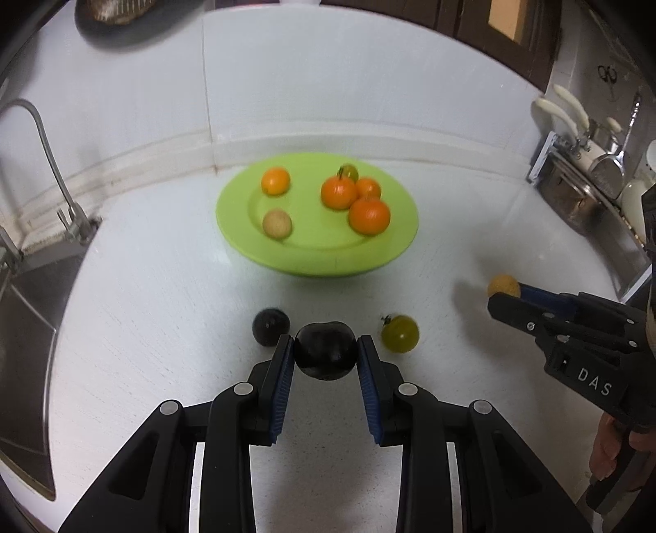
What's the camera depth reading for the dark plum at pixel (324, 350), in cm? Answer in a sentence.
That's 10.3 cm.
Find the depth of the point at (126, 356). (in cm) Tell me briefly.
Looks like 15.1 cm.
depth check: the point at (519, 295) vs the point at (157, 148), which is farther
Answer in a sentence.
The point at (157, 148) is the more distant one.
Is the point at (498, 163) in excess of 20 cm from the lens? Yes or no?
yes
